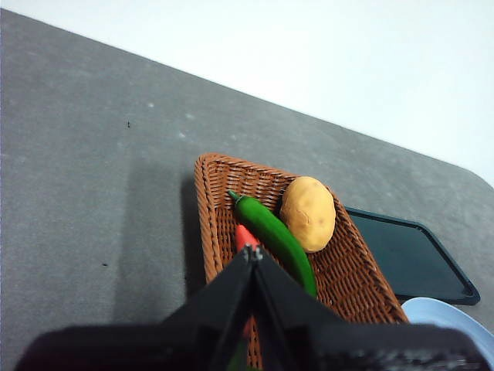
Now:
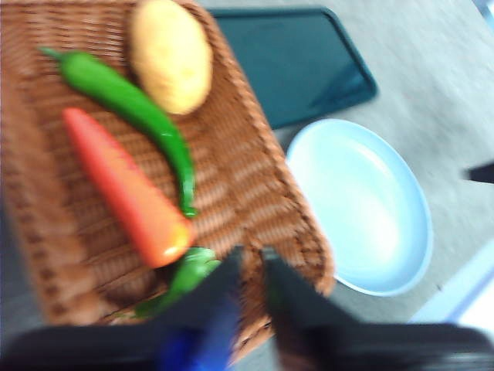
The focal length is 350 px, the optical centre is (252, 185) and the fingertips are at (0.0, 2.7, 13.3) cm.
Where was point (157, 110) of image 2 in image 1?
[295, 241]
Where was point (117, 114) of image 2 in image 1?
[265, 243]
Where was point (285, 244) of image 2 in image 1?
out of view
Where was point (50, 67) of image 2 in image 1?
[230, 205]
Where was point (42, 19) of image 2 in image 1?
[237, 175]
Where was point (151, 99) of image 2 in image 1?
[292, 235]
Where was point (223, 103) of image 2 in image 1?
[342, 250]
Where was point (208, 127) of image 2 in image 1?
[328, 269]
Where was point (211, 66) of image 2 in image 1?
[335, 223]
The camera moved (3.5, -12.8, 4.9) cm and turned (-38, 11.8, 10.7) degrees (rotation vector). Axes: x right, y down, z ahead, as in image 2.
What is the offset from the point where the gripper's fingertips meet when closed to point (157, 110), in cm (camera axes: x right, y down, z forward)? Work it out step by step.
In image 1: (295, 241)
Lens distortion: small
Corrected for the turn = (295, 241) rotated by (38, -11.8, -10.7) degrees = (207, -11)
Shift in y = -11 - 110 = -121 px
Pixels from centre = -11 - 185 = -196 px
Depth = (focal length * move down - pixels from centre * move ahead) / shift = (350 * (-12.8) - (-196) * 4.9) / (-121) = (-4480 - (-960.4)) / (-121) = -3519.6 / (-121) = 29.1 cm
Right of the camera = (x - centre x) * depth / focal length = (157 - 252) * 29.1 / 350 = -7.9 cm
Down from the camera = (y - centre y) * depth / focal length = (110 - 185) * 29.1 / 350 = -6.2 cm
Offset = (right, down, depth) - fingertips = (-7.9, -6.2, 29.1) - (0.0, 2.7, 13.3) = (-7.9, -8.9, 15.8) cm
Would the fingertips close on that exact spot? no
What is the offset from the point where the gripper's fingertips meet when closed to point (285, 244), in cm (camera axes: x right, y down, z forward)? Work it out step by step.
In image 1: out of view, so can't triangulate
Depth ~ 29.9 cm
Right of the camera = (x - centre x) * depth / focal length = (285 - 252) * 29.9 / 350 = 2.8 cm
Down from the camera = (y - centre y) * depth / focal length = (244 - 185) * 29.9 / 350 = 5.0 cm
Offset = (right, down, depth) - fingertips = (2.8, 5.0, 29.9) - (0.0, 2.7, 13.3) = (2.8, 2.3, 16.6) cm
Would the fingertips close on that exact spot? no
